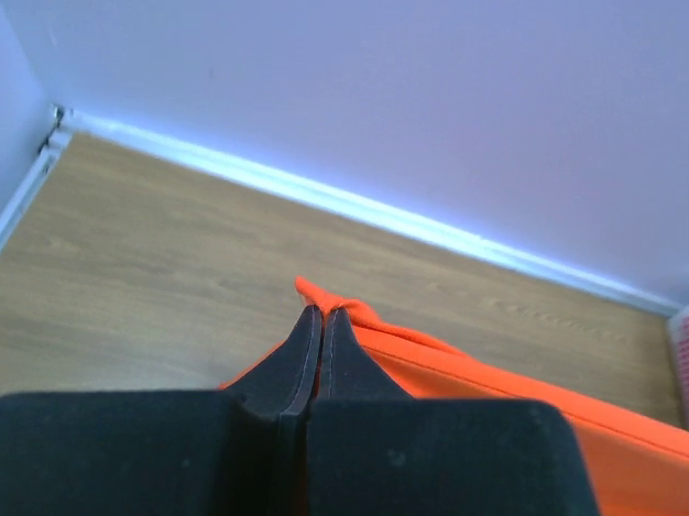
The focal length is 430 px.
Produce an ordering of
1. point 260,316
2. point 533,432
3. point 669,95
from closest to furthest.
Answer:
1. point 533,432
2. point 669,95
3. point 260,316

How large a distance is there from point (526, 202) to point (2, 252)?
0.632m

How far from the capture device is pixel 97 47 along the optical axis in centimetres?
47.5

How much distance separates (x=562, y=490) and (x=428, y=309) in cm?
56.7

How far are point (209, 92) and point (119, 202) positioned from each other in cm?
17.5

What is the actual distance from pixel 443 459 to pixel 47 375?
52.0 centimetres

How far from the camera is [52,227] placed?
49.6 cm

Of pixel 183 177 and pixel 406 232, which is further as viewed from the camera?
pixel 406 232

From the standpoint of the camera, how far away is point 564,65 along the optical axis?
394 millimetres

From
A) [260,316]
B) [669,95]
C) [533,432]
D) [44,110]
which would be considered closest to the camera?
[533,432]

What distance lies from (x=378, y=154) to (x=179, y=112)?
0.256 metres

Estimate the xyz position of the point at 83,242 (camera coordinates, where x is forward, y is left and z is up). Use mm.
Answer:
(497, 304, 18)

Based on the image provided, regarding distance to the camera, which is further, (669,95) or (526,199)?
(526,199)

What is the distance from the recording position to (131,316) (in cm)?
47.9

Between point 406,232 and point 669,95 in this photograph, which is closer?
point 669,95

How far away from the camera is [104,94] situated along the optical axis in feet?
1.762

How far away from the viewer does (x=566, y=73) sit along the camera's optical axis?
15.77 inches

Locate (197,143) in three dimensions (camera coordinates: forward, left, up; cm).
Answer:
(59.1, 20.1, 15.7)

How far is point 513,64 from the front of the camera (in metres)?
0.403

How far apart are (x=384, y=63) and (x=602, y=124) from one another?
0.235 metres

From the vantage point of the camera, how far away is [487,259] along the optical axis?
0.649m

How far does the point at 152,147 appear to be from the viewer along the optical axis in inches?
22.78

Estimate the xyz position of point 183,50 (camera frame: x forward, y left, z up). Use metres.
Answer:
(0.458, 0.172, 0.221)
